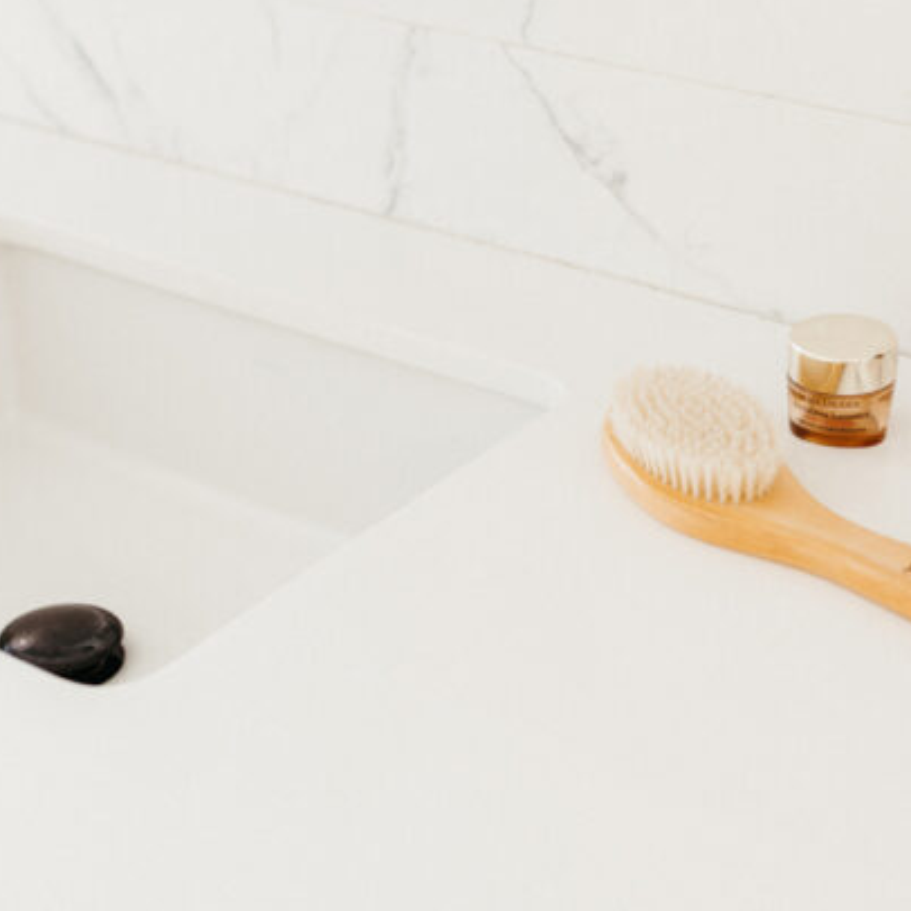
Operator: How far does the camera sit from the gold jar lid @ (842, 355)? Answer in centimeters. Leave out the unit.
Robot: 127.7
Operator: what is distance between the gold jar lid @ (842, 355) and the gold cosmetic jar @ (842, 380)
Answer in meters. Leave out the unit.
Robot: 0.010
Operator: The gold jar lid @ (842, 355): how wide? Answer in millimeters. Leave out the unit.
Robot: 44
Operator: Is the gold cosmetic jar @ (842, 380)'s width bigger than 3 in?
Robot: No.
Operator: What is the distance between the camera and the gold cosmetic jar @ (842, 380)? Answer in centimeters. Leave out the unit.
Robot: 127.5
